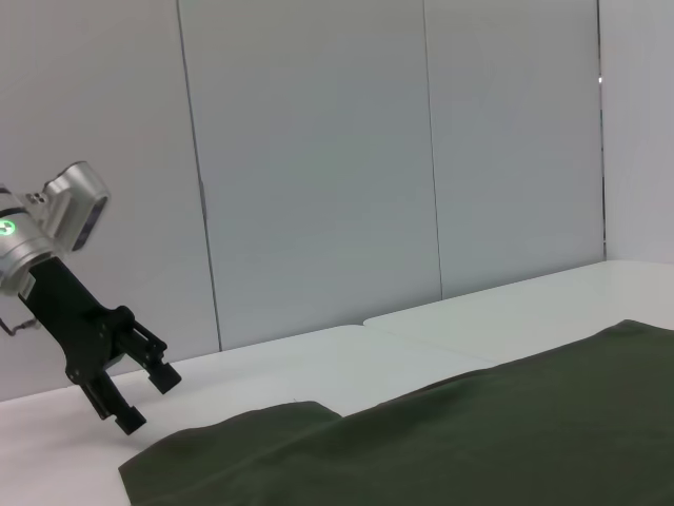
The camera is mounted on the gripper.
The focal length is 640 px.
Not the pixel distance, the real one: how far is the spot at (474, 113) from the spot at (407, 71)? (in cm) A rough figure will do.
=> 15 cm
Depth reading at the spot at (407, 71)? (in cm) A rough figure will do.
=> 98 cm
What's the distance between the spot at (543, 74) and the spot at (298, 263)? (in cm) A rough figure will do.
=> 57 cm
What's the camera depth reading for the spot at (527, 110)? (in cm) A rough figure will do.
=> 111 cm
